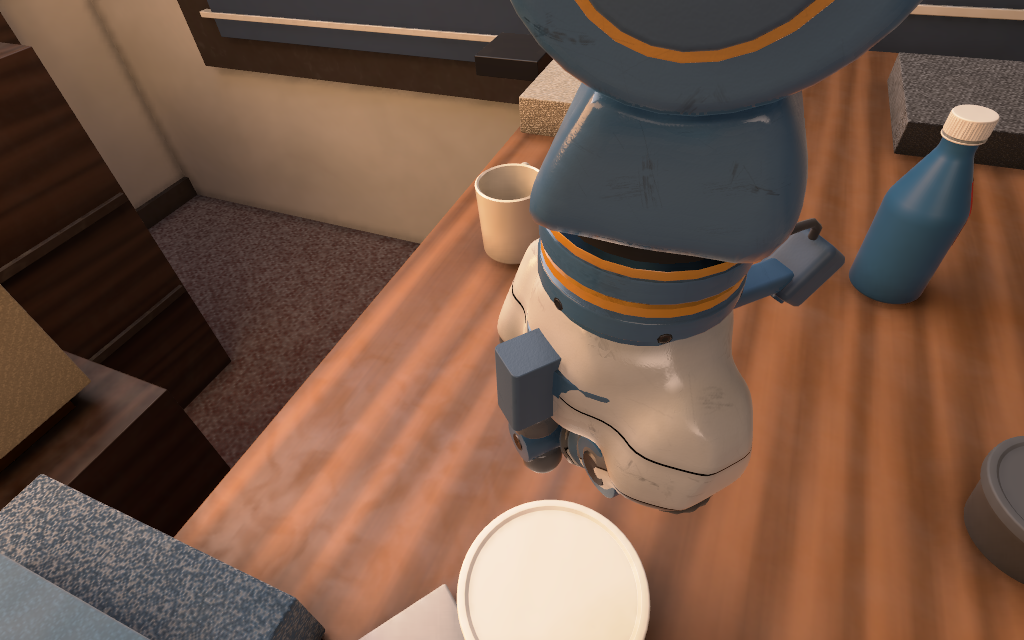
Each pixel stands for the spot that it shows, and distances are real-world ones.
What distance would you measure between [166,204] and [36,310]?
118.4 centimetres

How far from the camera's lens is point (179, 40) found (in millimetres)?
1722

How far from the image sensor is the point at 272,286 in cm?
181.0

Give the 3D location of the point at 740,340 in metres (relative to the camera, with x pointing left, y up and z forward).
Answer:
(-0.215, -0.019, 0.527)

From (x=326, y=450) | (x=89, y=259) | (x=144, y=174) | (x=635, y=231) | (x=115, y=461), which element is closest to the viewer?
(x=635, y=231)

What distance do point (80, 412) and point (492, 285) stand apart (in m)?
0.628

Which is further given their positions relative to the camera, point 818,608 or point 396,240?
point 396,240

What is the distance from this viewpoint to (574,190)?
11.8cm

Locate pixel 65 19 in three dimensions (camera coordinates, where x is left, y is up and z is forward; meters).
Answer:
(1.359, 0.915, 1.706)

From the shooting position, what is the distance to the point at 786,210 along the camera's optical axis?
110mm

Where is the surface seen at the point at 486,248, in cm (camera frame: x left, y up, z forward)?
(2.9, 8.0, 63.0)

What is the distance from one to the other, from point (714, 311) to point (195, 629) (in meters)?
0.342

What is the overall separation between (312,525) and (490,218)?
33.4 centimetres

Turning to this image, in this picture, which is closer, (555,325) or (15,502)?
(555,325)

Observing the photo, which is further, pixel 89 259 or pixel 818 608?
pixel 89 259

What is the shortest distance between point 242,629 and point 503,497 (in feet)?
0.618

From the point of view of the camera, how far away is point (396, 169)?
173.2cm

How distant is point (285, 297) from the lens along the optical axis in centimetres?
176.7

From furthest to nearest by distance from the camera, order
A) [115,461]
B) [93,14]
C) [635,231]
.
[93,14]
[115,461]
[635,231]

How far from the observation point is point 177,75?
1.830 m

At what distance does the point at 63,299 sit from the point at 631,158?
1.385m

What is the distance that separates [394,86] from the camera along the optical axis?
4.895ft

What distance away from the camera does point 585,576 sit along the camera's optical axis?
0.339 metres
